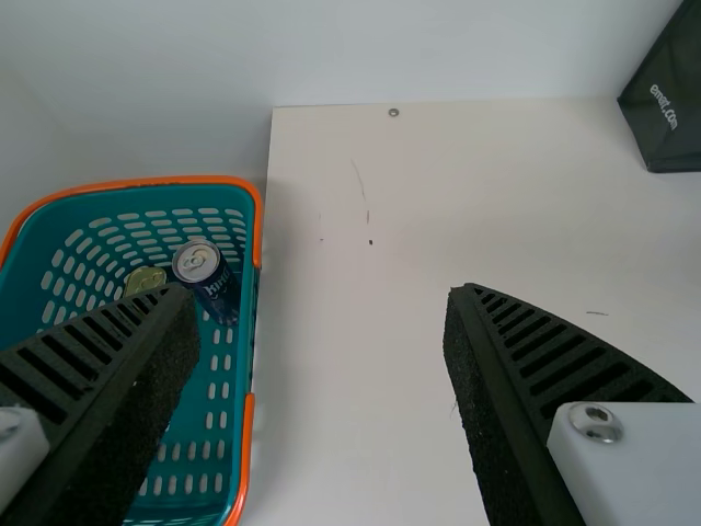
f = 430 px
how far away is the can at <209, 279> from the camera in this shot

That's 0.479 m.

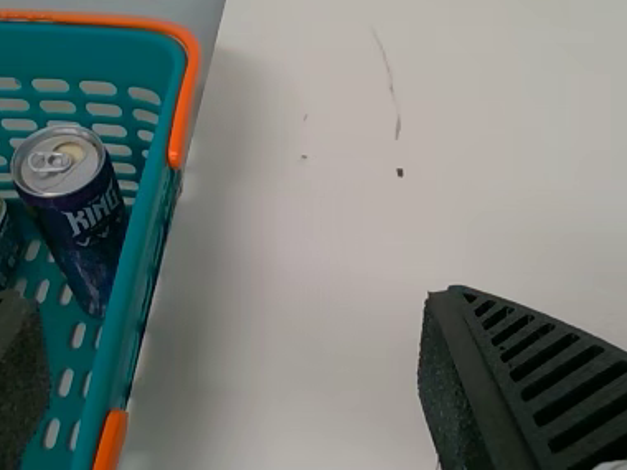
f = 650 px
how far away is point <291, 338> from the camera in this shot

That's 0.327 m.

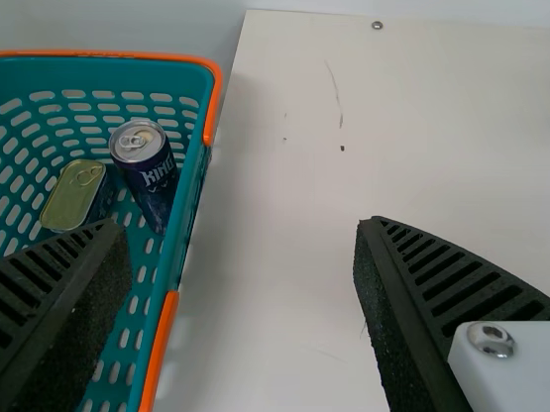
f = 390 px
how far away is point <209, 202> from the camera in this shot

That's 0.351 m.

